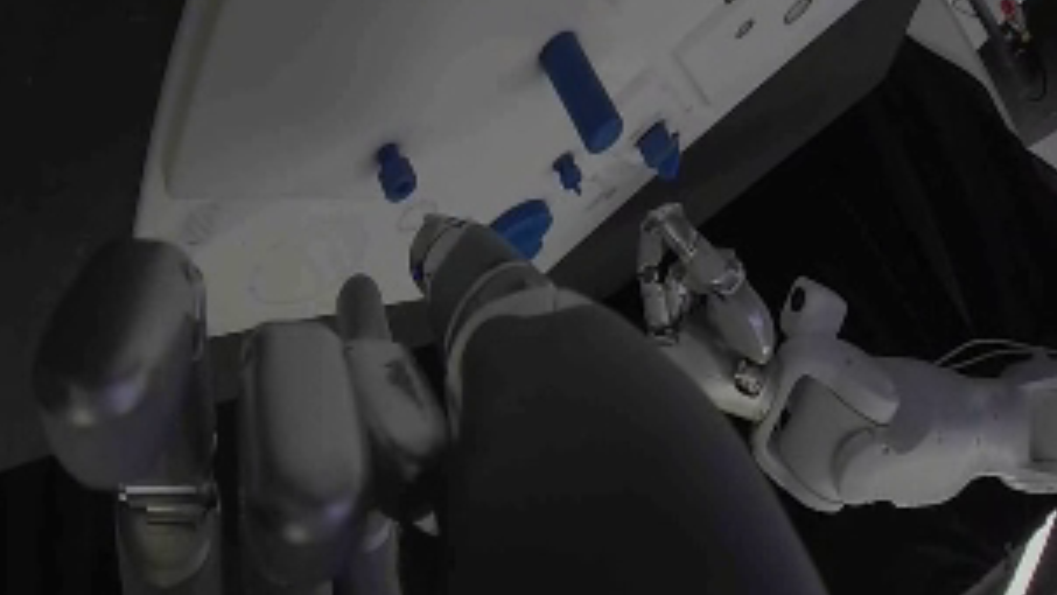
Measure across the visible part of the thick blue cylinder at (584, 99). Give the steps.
Actual size ≈ 3.9 cm
Endpoints: (552, 39), (609, 144)
Size in the image = √((609 − 552)² + (144 − 39)²) = 119 px
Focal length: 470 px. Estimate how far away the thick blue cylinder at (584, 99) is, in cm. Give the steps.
Depth = focal length × actual size ÷ size in the image = 470 × 3.9 ÷ 119 = 15.4 cm
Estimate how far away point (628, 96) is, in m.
0.244
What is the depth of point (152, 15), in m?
0.092
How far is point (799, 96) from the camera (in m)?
0.410
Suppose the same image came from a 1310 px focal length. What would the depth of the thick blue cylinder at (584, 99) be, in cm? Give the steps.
Depth = focal length × actual size ÷ size in the image = 1310 × 3.9 ÷ 119 = 42.9 cm
